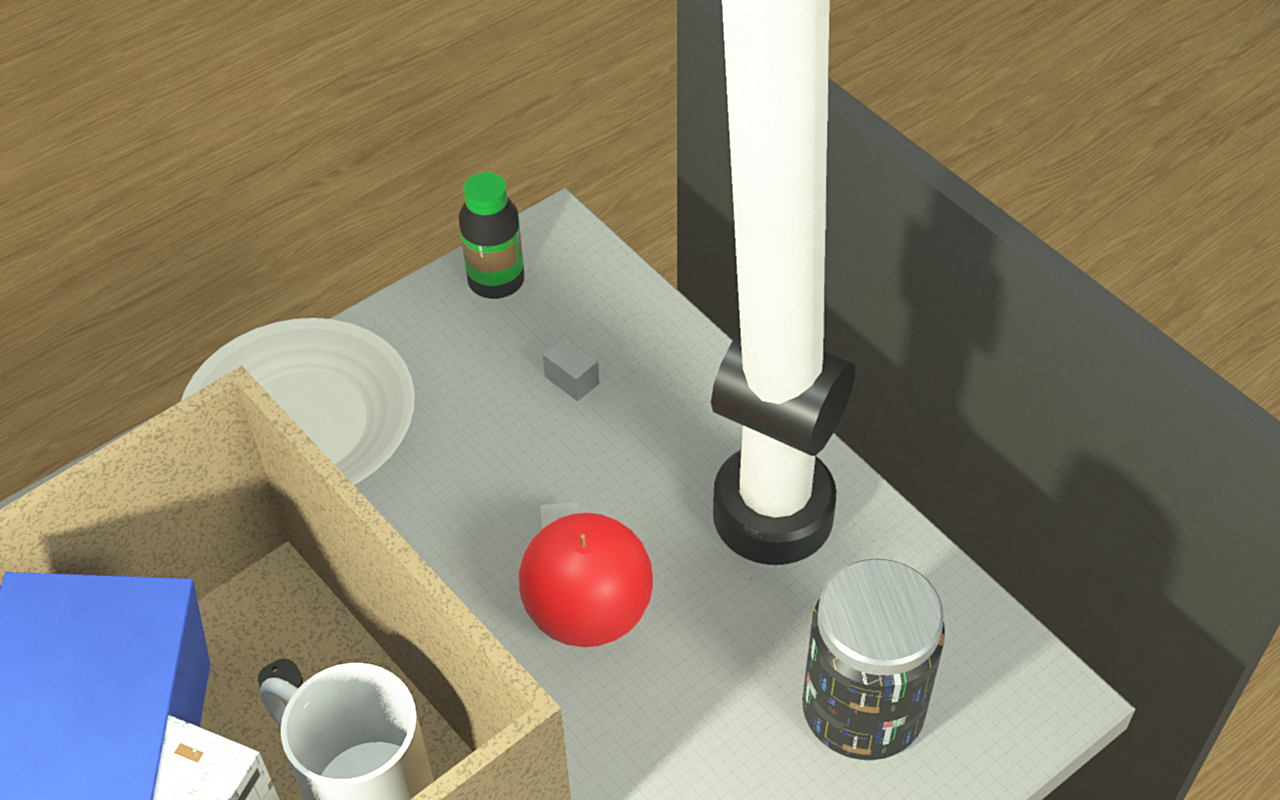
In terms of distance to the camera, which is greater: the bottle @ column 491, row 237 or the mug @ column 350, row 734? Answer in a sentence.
It's the bottle.
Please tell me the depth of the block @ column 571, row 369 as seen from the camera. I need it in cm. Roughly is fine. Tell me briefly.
117 cm from the camera.
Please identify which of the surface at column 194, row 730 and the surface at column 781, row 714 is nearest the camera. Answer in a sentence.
The surface at column 194, row 730 is the nearer one.
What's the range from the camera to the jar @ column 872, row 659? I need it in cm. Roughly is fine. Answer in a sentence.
It's about 92 cm away.
